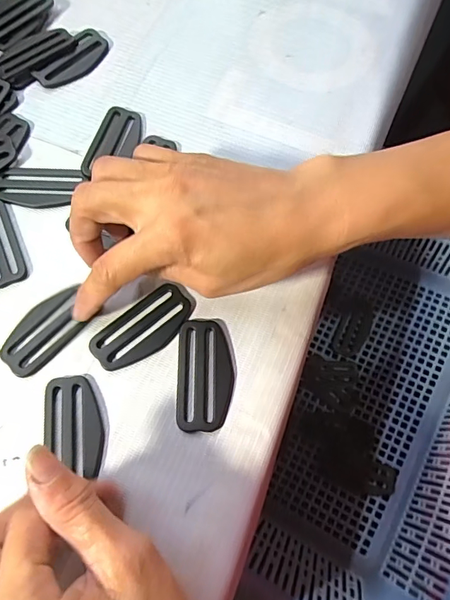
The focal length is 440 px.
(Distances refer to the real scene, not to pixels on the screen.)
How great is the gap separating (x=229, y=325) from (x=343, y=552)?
0.244m

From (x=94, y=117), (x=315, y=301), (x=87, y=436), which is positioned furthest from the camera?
(x=94, y=117)

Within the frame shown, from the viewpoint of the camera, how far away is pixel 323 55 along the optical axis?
32.7cm

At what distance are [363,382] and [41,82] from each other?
36.6cm

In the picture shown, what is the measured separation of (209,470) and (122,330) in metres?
0.087

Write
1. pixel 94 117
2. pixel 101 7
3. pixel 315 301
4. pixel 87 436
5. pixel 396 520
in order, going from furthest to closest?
pixel 396 520
pixel 101 7
pixel 94 117
pixel 315 301
pixel 87 436

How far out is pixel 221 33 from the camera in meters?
0.334

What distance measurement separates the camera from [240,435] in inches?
9.00

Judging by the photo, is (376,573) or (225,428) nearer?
(225,428)

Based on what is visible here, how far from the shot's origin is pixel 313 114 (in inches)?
12.23

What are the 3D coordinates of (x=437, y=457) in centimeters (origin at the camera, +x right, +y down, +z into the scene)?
(17.1, 12.7, 36.7)

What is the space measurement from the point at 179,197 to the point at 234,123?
132 mm

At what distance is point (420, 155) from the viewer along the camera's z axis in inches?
9.03

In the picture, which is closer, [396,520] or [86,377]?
[86,377]

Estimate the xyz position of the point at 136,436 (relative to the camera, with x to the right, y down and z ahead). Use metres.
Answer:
(-0.046, 0.070, 0.225)

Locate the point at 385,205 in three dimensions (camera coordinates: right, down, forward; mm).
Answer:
(76, -45, 213)

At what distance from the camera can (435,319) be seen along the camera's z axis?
1.432 feet

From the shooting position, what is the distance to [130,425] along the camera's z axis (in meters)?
0.227

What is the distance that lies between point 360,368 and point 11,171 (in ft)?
1.113

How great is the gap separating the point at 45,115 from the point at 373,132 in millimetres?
226

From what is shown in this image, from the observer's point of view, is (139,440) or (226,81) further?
(226,81)

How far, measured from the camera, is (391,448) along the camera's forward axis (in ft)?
1.298

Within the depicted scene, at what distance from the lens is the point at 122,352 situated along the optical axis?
0.787 feet
